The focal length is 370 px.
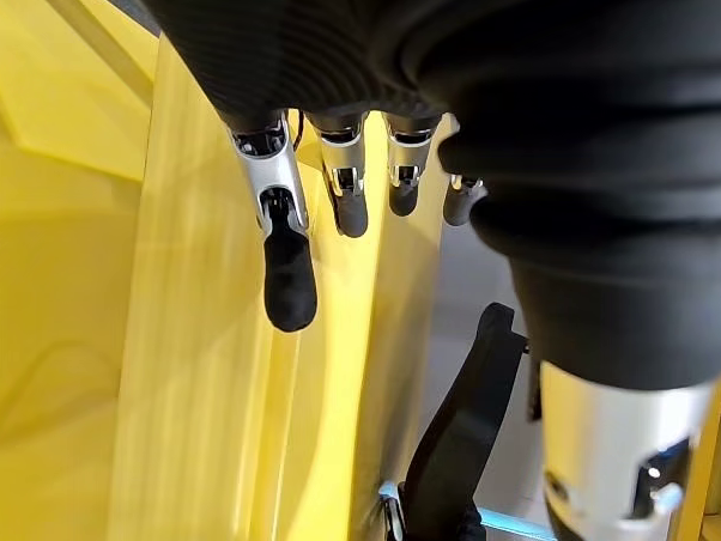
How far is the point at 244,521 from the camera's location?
132 millimetres

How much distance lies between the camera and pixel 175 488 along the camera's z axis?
0.13 m

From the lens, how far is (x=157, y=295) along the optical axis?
13.3 centimetres

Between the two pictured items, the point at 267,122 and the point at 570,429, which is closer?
the point at 570,429

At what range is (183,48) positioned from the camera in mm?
72

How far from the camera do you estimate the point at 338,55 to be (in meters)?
0.07

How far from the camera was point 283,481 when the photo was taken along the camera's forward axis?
158 mm

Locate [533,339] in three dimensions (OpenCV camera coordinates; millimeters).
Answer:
(30, 12, 63)

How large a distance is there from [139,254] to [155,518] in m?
0.09

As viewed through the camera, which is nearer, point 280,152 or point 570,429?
point 570,429

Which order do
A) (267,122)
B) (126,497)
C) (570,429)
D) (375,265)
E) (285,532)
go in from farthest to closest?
(375,265) → (285,532) → (126,497) → (267,122) → (570,429)

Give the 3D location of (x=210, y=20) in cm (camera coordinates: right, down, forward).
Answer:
(-2.4, -4.0, 6.3)

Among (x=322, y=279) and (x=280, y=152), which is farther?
(x=322, y=279)

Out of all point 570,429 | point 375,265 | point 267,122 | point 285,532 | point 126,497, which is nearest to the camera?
point 570,429

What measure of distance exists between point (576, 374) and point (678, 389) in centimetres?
1.3

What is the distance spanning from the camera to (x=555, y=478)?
67mm

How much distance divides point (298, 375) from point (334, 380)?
4.7 cm

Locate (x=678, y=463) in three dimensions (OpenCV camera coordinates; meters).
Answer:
(0.050, 0.030, 0.056)

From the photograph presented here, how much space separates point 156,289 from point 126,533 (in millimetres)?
87

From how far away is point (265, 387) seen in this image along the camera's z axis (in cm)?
14.0

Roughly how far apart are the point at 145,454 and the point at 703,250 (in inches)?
6.34

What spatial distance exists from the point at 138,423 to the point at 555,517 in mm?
133

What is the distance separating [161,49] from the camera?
0.462 ft
